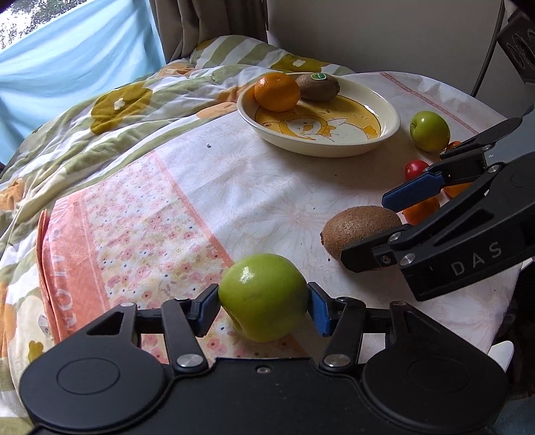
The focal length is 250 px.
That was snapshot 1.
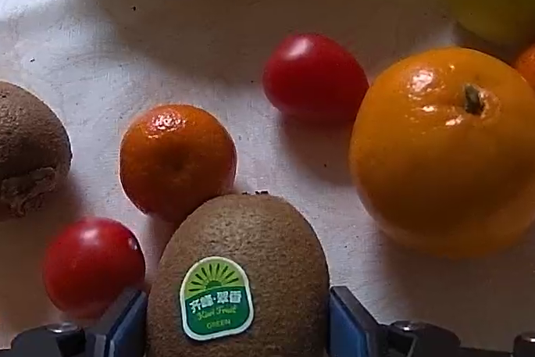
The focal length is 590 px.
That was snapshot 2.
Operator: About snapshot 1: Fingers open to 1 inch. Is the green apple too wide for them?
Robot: Yes
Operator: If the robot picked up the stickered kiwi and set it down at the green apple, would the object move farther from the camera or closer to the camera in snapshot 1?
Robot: Closer
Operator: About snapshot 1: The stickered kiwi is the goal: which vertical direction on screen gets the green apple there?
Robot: Up
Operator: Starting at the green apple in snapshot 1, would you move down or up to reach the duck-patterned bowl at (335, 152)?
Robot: Up
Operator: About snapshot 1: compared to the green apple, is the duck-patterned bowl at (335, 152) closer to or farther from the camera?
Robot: Farther
